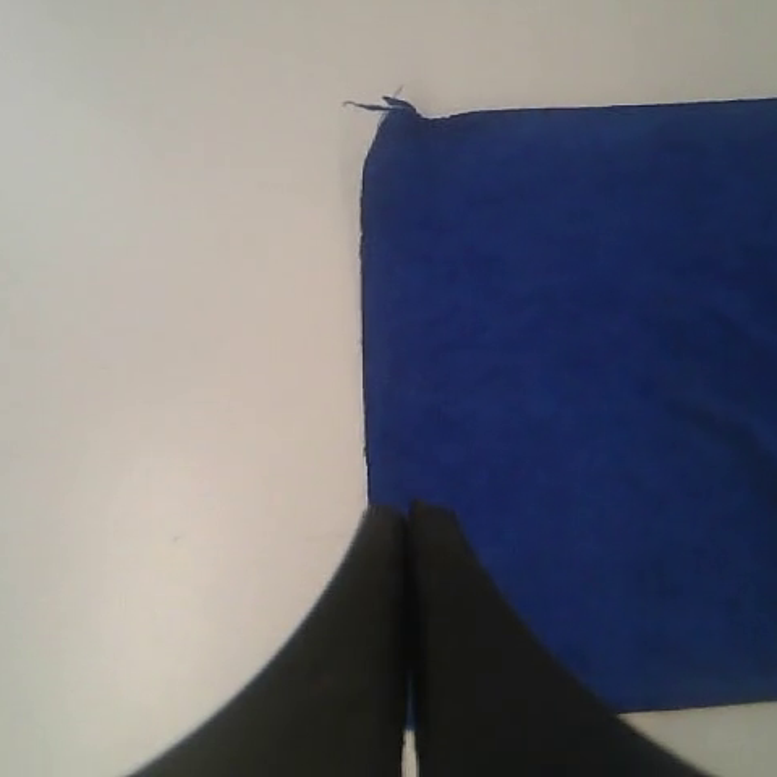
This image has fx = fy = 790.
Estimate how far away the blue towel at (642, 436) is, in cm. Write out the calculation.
Real span ≈ 28.9 cm
Endpoints: (637, 107), (647, 707)
Span in the image = √((647 - 637)² + (707 - 107)²) = 600 px
Distance = focal length · real span / span in the image = 790 · 28.9 / 600 = 38.1 cm
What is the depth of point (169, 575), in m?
0.35
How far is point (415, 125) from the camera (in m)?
0.43
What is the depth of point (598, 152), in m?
0.41
